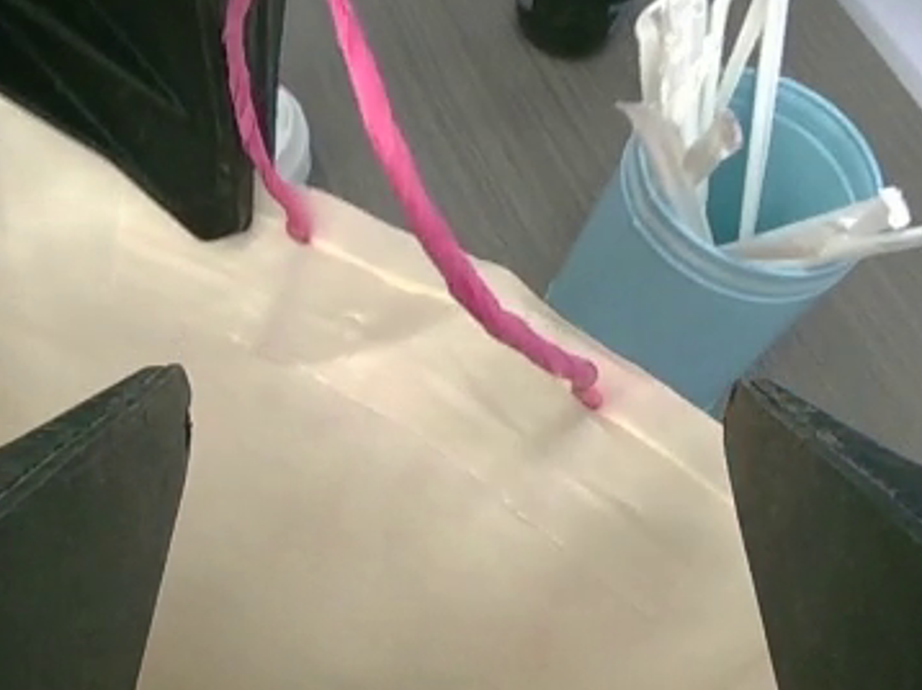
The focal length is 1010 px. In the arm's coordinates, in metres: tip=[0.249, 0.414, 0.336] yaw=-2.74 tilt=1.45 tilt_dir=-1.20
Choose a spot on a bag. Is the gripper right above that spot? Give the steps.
Bag: at (457, 624)
Where the gripper would land: (346, 641)
Error right in the image ≈ 0.026 m
Error up in the image ≈ 0.000 m
Image right, in the arm's axes = (cos(yaw), sin(yaw)) = (cos(-2.74), sin(-2.74)) = (-0.920, -0.391)
Image up, in the arm's axes = (-sin(yaw), cos(yaw)) = (0.391, -0.920)
Move = error right · image right + error up · image up = 0.026 · (-0.920, -0.391) + 0.000 · (0.391, -0.920) = (-0.024, -0.010) m
Goal = tip + move = (0.249, 0.414) + (-0.024, -0.010) = (0.225, 0.404) m
Length of the move = √((-0.024)² + (-0.010)²) = 0.026 m
Lined up (within 0.02 m)? 0.026 ≥ 0.02, so no
